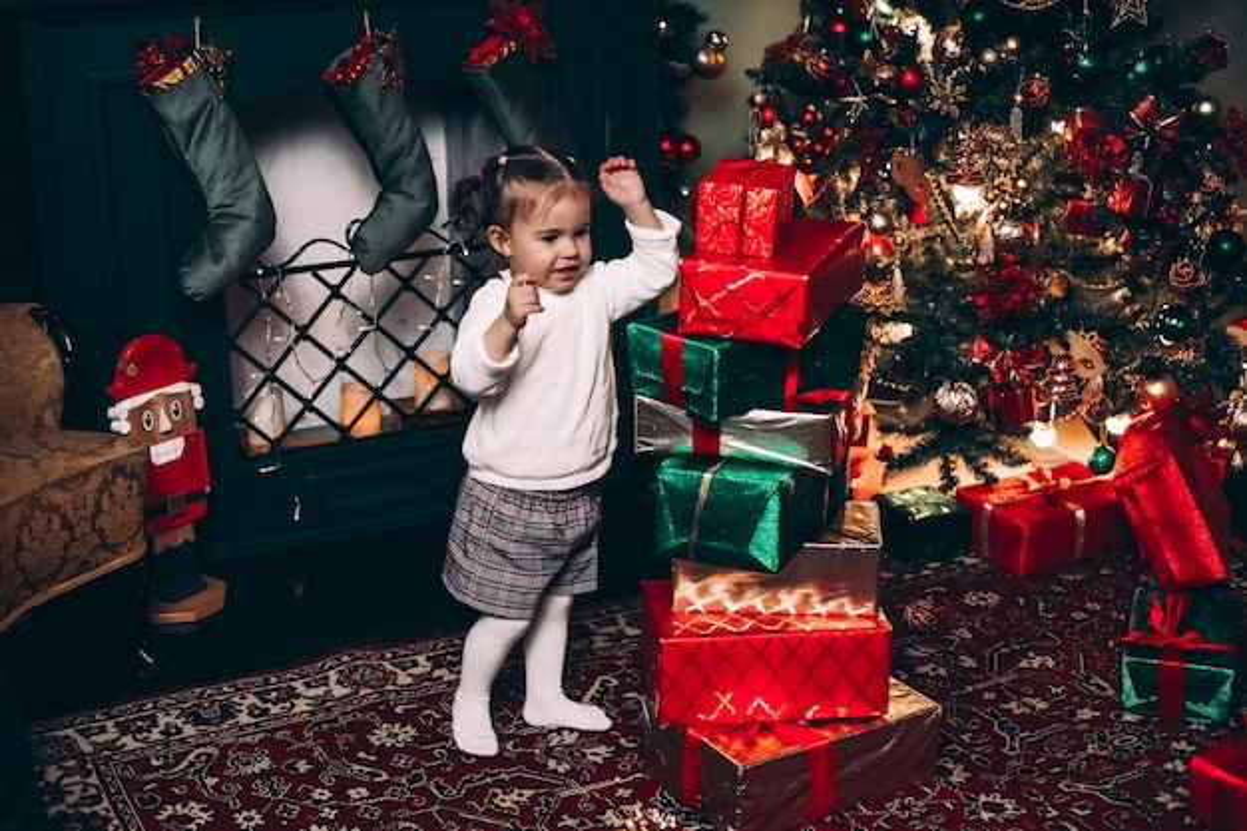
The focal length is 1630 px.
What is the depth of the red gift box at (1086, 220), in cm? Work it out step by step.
Endpoints: (1064, 222), (1108, 222)
True span ~ 11.2 cm
Span in the image = 1108 - 1064 = 44 px
Distance = focal length * true span / span in the image = 1630 * 11.2 / 44 = 414.9 cm
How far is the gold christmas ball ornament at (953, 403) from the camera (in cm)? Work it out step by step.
Endpoints: (933, 403), (979, 403)
True span ~ 11.9 cm
Span in the image = 979 - 933 = 46 px
Distance = focal length * true span / span in the image = 1630 * 11.9 / 46 = 421.7 cm
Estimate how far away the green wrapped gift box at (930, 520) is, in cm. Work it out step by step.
Endpoints: (881, 525), (971, 525)
True span ~ 22.2 cm
Span in the image = 971 - 881 = 90 px
Distance = focal length * true span / span in the image = 1630 * 22.2 / 90 = 402.1 cm
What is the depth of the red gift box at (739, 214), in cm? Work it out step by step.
Endpoints: (695, 207), (794, 207)
True span ~ 17.0 cm
Span in the image = 794 - 695 = 99 px
Distance = focal length * true span / span in the image = 1630 * 17.0 / 99 = 279.9 cm
